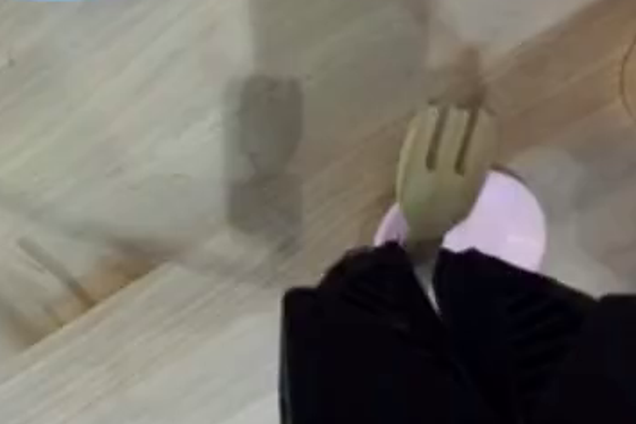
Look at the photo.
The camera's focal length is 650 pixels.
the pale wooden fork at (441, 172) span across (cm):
2.5
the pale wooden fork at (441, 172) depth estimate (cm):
18.8
